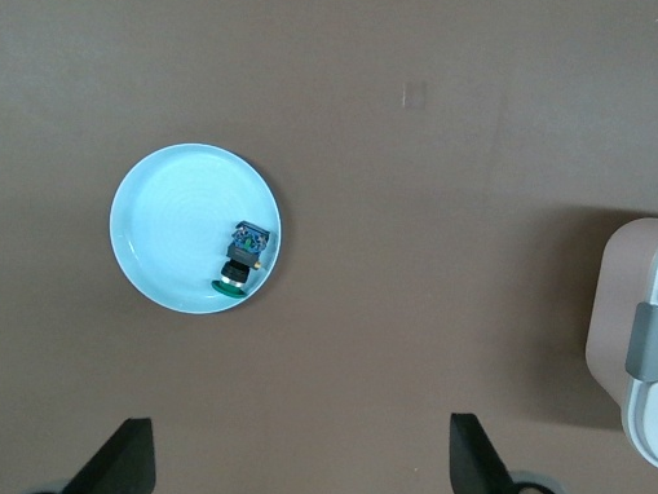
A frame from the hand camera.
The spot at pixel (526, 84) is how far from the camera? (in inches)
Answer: 20.3
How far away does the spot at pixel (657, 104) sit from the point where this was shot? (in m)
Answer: 0.515
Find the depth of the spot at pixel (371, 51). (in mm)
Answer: 515
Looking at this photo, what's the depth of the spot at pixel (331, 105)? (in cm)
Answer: 52.6
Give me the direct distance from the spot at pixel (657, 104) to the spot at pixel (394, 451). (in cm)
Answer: 48.1
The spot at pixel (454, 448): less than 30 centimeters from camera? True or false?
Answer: true
